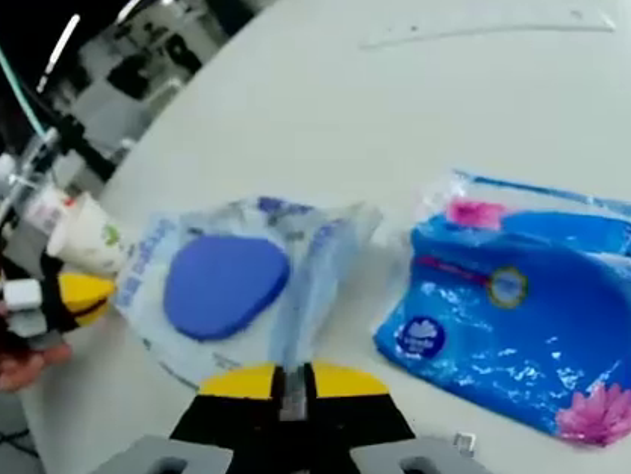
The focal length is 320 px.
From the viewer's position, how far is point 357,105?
10.35 inches

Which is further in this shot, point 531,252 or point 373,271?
point 373,271

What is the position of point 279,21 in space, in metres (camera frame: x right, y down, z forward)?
(-0.068, -0.468, 0.587)

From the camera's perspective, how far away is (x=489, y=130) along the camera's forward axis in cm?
18.1

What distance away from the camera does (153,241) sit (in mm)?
252

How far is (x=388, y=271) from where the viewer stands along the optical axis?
0.165 metres

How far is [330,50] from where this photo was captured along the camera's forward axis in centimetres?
36.0

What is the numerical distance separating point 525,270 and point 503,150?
0.301 feet

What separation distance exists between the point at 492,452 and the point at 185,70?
4.278 meters

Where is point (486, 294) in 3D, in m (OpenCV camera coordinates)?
(0.073, 0.025, 0.123)

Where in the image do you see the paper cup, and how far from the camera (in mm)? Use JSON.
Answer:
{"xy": [94, 232], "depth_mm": 227}

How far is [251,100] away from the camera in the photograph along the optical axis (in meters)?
0.374

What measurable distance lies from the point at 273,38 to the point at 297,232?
0.495m

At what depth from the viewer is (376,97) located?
256mm

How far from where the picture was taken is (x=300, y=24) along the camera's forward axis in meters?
0.497

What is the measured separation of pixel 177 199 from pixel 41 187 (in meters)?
0.159

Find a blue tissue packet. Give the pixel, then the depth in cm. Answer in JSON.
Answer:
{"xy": [540, 332], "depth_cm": 10.5}

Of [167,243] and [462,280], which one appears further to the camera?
[167,243]

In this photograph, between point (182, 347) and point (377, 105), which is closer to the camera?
point (182, 347)
